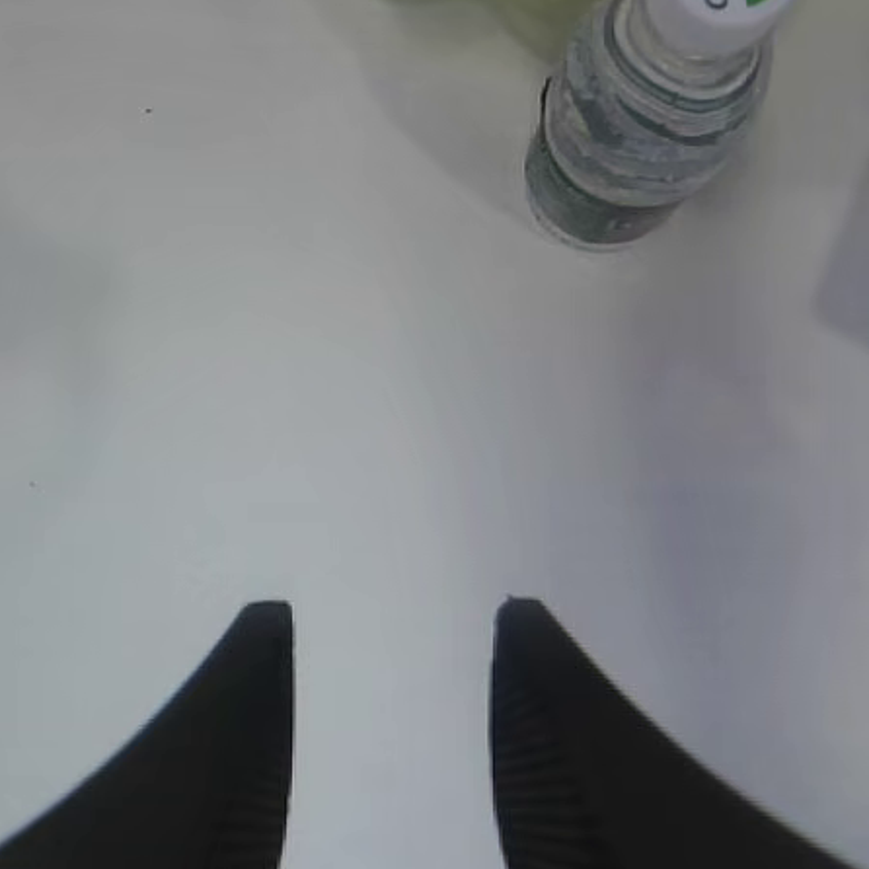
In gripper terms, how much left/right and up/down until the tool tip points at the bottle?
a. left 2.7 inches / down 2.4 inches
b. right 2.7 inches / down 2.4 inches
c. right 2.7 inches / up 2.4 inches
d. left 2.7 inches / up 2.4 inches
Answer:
c. right 2.7 inches / up 2.4 inches
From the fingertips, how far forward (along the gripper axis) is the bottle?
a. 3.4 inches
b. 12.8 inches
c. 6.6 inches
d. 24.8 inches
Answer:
c. 6.6 inches
